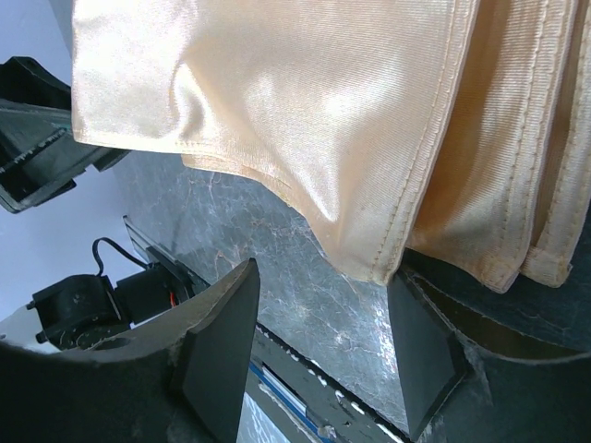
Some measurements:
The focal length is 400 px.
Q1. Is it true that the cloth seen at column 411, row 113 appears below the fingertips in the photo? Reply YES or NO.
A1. NO.

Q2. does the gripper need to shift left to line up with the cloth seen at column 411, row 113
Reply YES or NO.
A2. NO

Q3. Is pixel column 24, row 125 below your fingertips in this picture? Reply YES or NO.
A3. NO.

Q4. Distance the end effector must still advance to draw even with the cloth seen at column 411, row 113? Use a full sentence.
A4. In the gripper's forward direction, the gap from the tips to the cloth seen at column 411, row 113 measures 1.2 cm.

